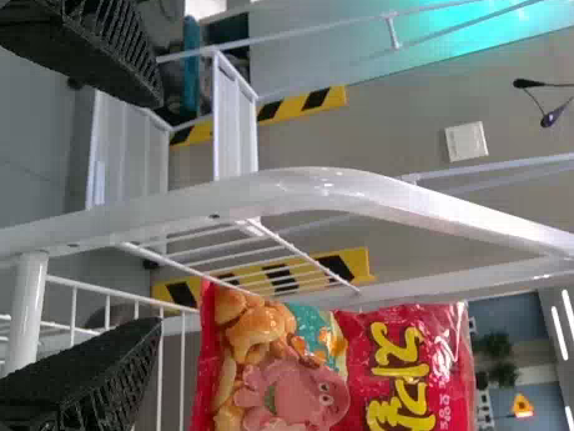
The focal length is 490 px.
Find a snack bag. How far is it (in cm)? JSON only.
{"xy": [326, 410], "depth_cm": 33.8}
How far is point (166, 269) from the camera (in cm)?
174.4
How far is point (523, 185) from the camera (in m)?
1.462
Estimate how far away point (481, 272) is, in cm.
41.9
